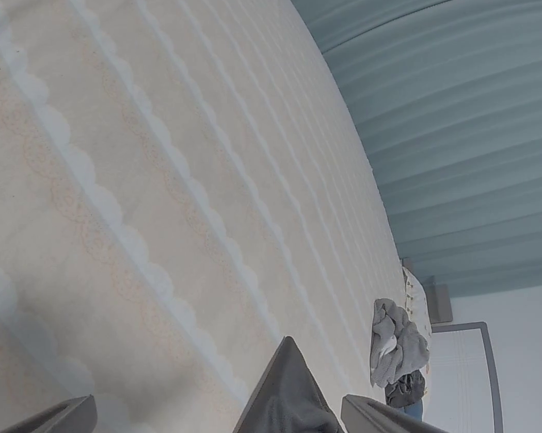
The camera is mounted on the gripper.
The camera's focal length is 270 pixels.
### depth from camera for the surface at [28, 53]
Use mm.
114

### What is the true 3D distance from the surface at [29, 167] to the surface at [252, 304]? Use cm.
19.3

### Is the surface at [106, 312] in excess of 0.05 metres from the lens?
yes

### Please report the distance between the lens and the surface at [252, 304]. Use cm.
22.6

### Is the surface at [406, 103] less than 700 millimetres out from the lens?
no

